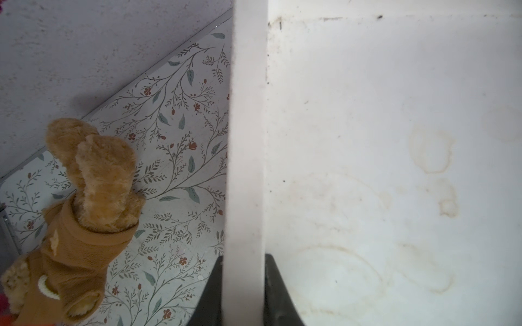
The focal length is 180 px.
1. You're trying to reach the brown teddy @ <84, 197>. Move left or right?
left
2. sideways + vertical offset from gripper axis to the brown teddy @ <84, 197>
left: 231 mm, then down: 71 mm
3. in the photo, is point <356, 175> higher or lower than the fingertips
higher
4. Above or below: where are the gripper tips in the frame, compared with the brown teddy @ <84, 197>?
below
